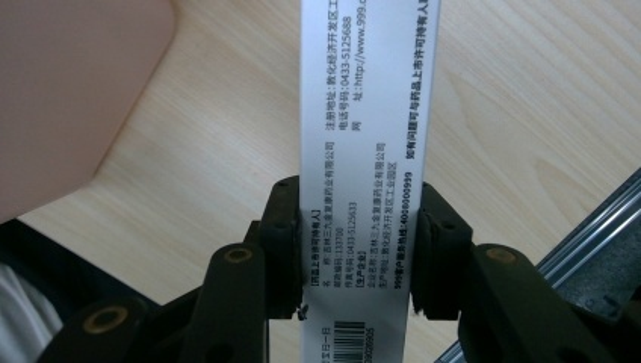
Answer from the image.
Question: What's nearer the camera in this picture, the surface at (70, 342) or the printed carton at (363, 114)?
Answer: the surface at (70, 342)

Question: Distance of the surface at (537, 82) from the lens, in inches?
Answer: roughly 8.1 inches

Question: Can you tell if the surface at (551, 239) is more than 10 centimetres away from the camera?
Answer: yep

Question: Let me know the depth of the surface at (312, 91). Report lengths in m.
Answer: roughly 0.074 metres

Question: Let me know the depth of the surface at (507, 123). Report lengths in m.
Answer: roughly 0.212 metres

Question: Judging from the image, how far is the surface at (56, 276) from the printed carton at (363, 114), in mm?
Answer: roughly 349 millimetres

